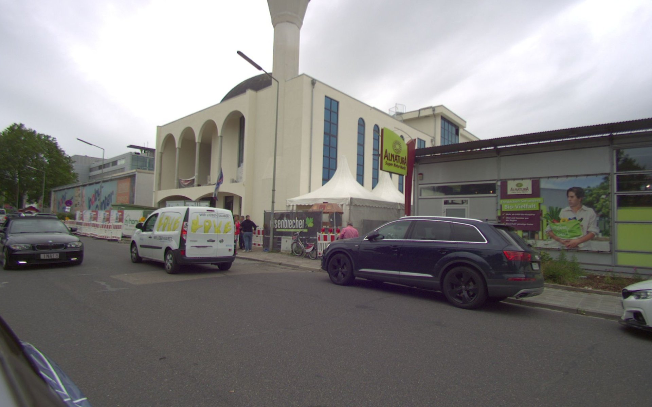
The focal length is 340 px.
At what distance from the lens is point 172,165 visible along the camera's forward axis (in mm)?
40025

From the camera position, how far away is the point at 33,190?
7794cm

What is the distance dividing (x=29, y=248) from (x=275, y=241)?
9.17 meters

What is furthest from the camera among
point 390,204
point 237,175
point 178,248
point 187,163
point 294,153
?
point 187,163

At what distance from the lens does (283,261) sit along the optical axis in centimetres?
1356

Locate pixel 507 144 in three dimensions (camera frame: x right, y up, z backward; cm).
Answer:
(778, 235, -1414)

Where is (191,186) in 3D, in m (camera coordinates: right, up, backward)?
(-13.01, 1.59, -33.90)

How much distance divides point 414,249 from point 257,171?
21.7 meters

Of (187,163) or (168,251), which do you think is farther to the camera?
(187,163)

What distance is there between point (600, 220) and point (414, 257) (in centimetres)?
978

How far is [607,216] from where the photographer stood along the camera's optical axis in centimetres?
1210

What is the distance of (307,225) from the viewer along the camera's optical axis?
15.3 metres

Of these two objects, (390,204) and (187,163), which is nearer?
(390,204)

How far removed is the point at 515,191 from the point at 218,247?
12.1 metres

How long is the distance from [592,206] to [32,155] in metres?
97.7

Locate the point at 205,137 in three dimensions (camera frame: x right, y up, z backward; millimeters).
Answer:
(-13457, 7317, -39469)

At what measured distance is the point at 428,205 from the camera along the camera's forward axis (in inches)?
656

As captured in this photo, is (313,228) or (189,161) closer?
(313,228)

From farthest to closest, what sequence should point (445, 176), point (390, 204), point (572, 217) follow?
point (390, 204) → point (445, 176) → point (572, 217)

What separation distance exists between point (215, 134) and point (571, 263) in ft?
102

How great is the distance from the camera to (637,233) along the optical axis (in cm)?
1159

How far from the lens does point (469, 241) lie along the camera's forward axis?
21.0 ft

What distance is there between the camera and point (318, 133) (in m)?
25.3
